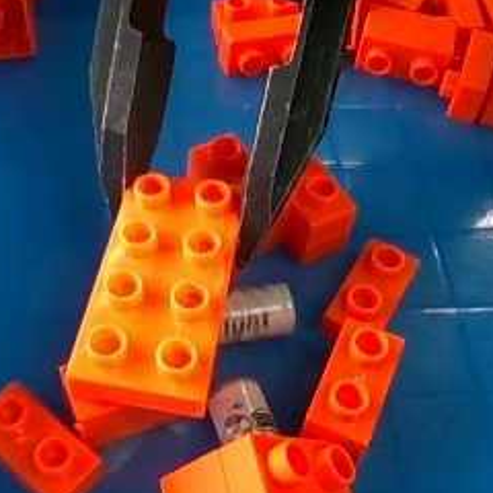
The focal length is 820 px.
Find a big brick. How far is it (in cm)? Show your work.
Location: (157, 315)
Edge pixels: (97, 280), (224, 304)
Size in the image = sqrt((224 - 97)^2 + (304 - 280)^2) = 129 px
Physical size: about 2.9 cm
Depth = focal length * physical size / size in the image = 820 * 2.9 / 129 = 18.4 cm
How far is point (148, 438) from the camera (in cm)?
19.8
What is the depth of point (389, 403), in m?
0.207
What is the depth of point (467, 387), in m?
0.211
